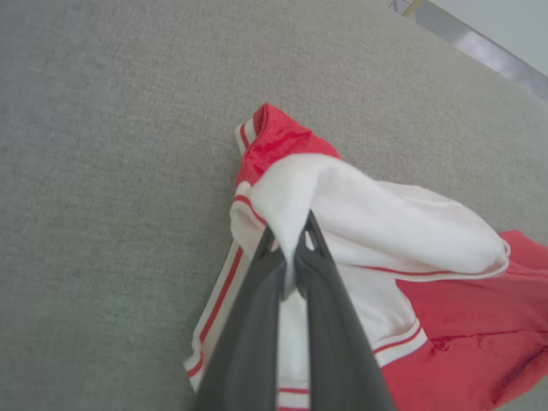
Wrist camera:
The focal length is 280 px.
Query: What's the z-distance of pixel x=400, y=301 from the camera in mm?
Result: 194
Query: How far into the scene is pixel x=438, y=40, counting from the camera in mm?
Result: 333
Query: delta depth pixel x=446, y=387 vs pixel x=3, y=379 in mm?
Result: 74
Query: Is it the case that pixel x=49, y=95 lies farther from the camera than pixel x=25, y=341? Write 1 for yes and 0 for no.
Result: 1
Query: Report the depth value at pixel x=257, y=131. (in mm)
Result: 174
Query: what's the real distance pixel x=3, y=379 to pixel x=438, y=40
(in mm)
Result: 491
